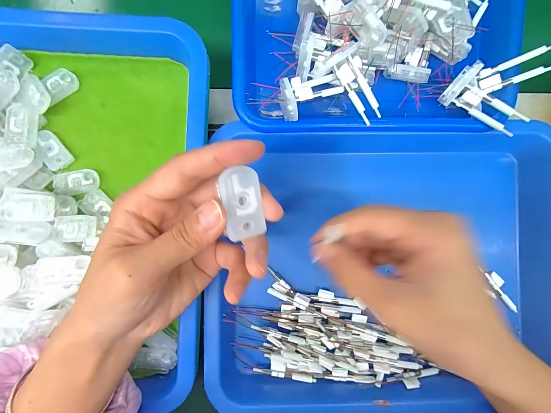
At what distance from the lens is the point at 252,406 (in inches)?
8.93

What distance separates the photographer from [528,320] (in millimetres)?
253

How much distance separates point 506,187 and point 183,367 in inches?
14.07

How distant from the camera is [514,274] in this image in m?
0.26

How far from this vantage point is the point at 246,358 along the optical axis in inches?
9.93

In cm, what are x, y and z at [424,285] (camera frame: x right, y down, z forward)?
(7.5, 3.9, 12.9)

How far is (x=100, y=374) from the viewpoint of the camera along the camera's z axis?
15.8 cm

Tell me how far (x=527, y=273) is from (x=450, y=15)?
0.811 ft

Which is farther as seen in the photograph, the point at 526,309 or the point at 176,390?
the point at 526,309

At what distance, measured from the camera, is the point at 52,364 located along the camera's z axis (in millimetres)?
147

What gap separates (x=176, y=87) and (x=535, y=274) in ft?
1.26

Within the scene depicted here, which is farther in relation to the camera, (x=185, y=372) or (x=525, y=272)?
(x=525, y=272)

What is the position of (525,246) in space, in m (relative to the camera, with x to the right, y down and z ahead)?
(0.248, 0.040, 0.255)

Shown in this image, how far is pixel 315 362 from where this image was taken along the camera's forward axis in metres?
0.24

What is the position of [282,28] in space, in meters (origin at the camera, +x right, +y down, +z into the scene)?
(0.007, -0.169, 0.245)

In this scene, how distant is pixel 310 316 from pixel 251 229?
0.15 meters

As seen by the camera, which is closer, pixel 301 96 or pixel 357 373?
pixel 301 96

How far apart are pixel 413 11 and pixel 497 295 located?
0.888ft

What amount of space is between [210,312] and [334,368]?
0.424ft

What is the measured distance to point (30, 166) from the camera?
0.731ft

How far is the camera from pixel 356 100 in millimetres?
216
